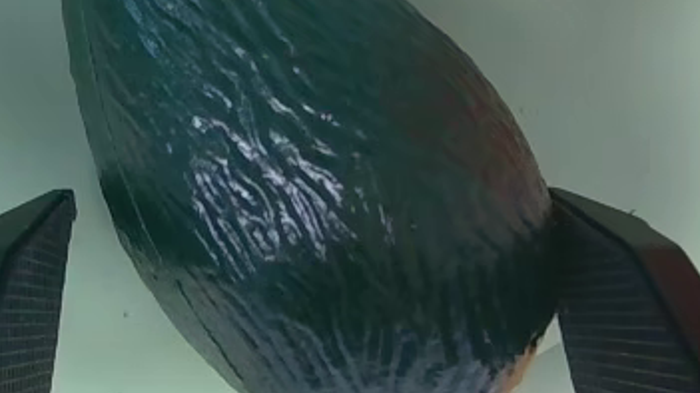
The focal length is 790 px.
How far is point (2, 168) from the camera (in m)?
0.127
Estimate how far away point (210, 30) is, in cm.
9.6
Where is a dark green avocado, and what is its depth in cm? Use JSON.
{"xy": [300, 210], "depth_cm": 9.7}
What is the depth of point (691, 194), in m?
0.163
